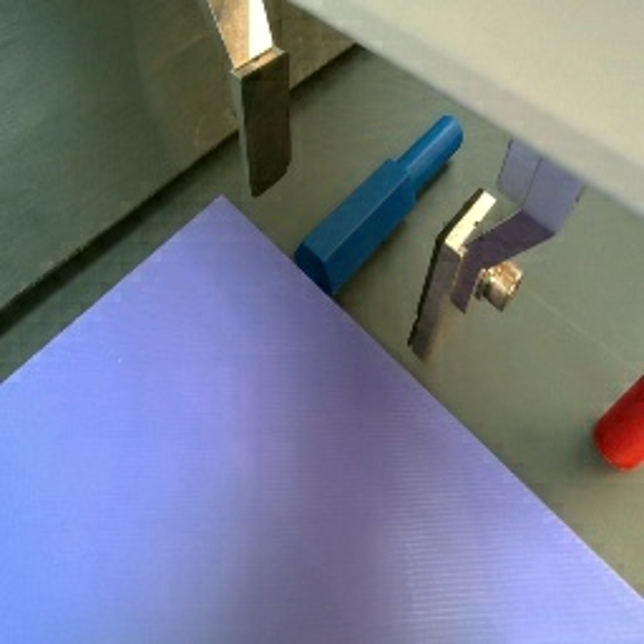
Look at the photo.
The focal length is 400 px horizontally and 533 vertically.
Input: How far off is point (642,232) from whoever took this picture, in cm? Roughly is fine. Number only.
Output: 18
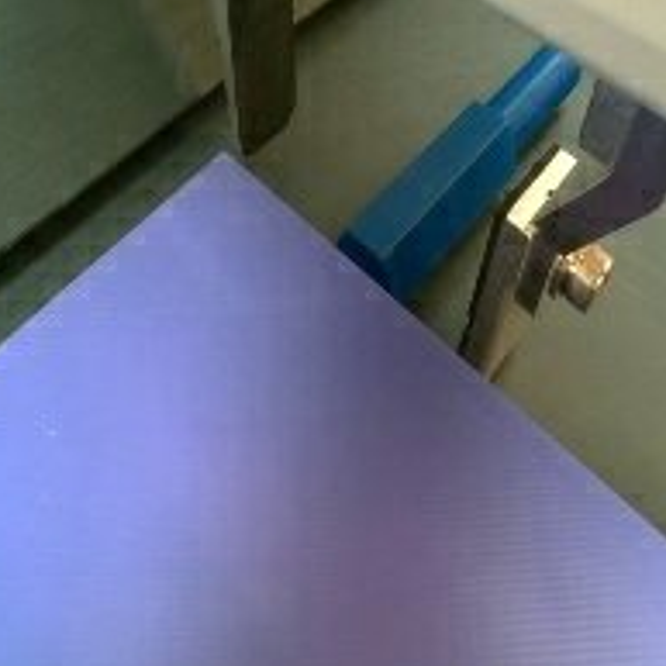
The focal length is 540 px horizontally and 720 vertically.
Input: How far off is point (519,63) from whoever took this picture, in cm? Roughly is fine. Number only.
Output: 20
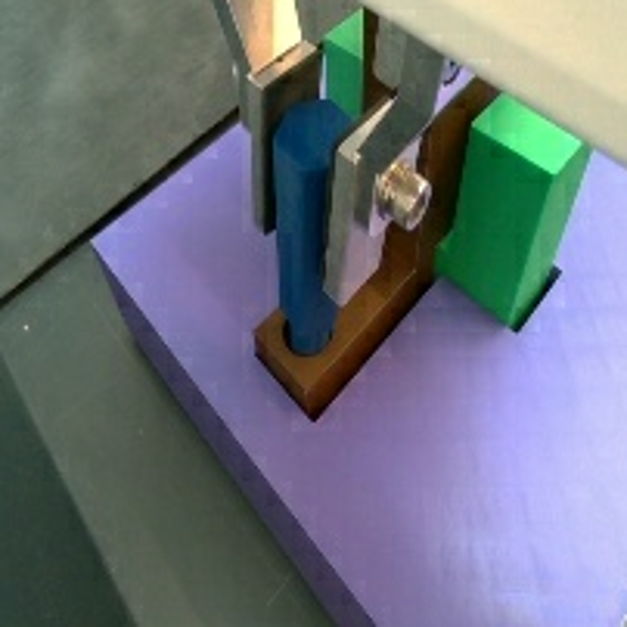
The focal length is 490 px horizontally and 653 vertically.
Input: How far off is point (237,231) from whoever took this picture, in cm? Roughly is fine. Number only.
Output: 23
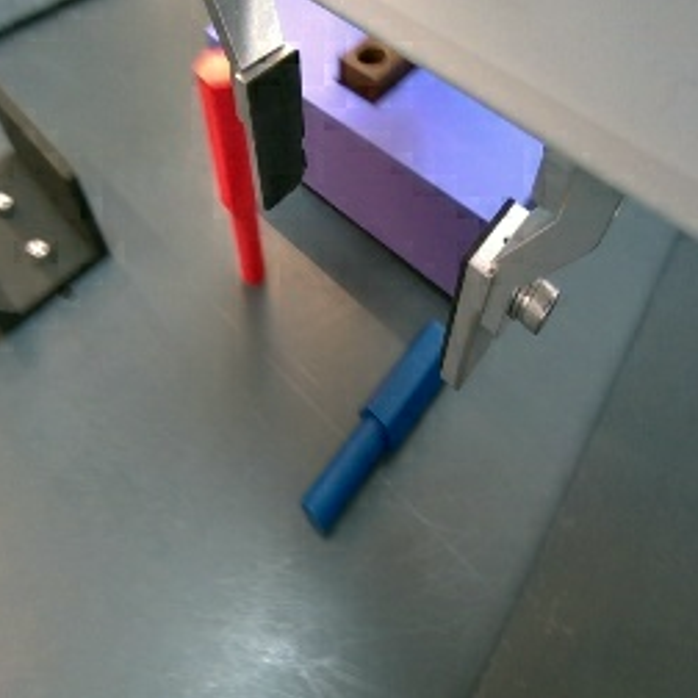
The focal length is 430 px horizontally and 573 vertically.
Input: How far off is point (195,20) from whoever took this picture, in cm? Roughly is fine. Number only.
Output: 41
